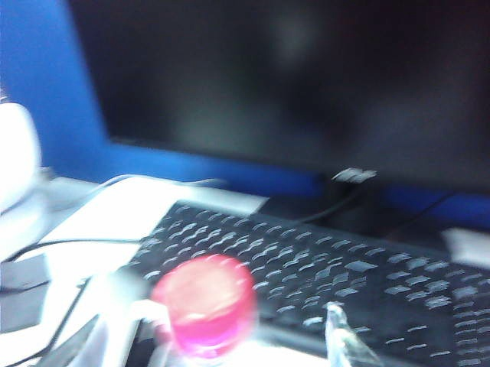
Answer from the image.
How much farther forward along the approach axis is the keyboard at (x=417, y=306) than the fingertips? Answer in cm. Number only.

17.4

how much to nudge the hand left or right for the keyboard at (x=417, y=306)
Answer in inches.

right by 6.8

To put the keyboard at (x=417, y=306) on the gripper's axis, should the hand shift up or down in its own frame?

down

